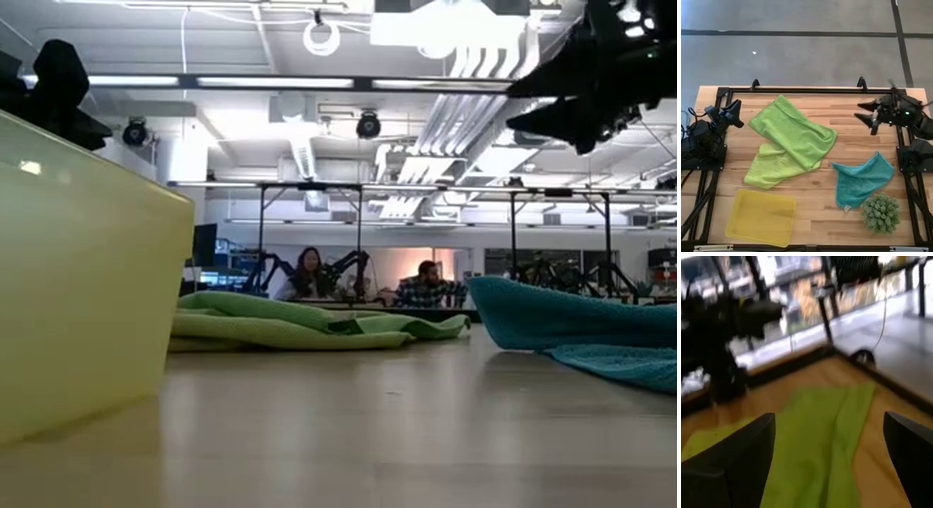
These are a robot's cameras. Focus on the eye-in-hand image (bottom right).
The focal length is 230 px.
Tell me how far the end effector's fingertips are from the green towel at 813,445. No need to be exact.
35 cm
